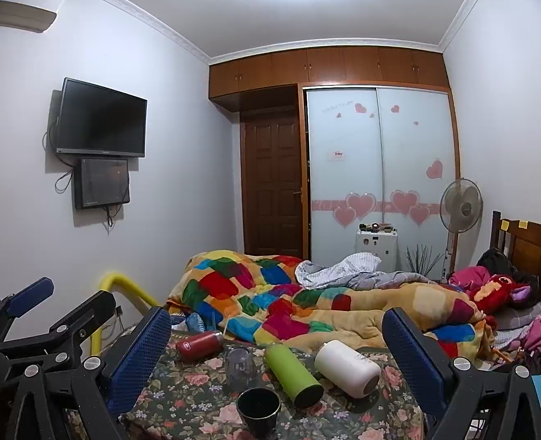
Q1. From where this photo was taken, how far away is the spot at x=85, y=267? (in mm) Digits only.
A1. 1176

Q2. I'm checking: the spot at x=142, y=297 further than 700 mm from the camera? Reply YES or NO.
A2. YES

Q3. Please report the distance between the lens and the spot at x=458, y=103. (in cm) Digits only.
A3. 171

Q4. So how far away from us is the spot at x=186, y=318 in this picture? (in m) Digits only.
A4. 1.01

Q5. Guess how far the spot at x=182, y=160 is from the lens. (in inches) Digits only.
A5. 86

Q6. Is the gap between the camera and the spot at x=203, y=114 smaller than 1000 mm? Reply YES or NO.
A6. NO

